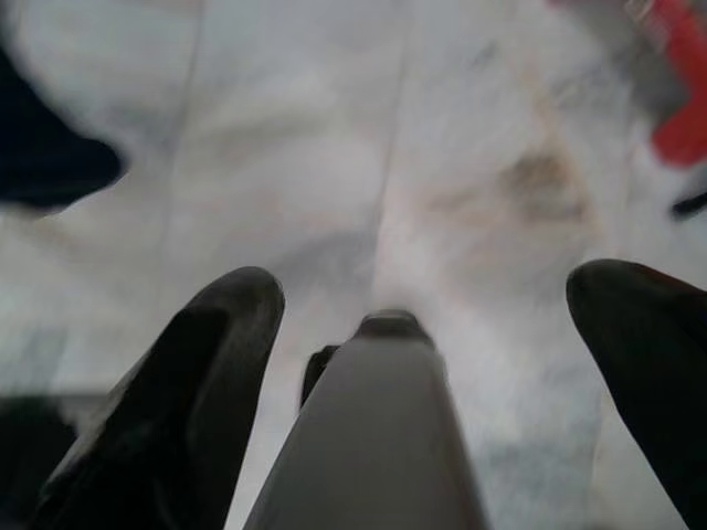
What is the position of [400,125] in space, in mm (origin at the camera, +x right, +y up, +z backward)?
(64, 186, -636)

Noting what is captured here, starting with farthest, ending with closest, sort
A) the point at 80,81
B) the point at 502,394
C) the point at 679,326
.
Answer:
the point at 80,81, the point at 502,394, the point at 679,326

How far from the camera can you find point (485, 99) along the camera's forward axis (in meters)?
0.62

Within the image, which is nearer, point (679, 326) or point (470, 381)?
point (679, 326)

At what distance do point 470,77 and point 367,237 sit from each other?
265 millimetres

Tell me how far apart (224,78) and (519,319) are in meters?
0.55

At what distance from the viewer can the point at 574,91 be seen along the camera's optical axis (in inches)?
24.06

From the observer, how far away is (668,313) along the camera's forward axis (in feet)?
0.24

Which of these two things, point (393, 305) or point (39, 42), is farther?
point (39, 42)

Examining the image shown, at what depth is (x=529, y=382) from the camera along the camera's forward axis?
1.939 feet

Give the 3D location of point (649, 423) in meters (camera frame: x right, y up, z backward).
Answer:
(0.052, -0.029, -0.079)

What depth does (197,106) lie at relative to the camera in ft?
2.21

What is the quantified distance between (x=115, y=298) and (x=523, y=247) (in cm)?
58.9

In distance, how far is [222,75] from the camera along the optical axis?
673mm

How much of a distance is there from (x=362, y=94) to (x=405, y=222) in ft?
0.64

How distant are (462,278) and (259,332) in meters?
0.55

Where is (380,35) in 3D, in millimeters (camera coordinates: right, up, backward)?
(37, 318, -647)

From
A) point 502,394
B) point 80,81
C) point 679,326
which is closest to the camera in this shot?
point 679,326

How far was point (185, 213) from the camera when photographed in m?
0.66

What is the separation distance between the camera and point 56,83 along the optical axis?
744 millimetres

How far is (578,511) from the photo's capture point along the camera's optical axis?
57.8cm

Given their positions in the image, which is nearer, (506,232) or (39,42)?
(506,232)

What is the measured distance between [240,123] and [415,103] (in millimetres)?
256
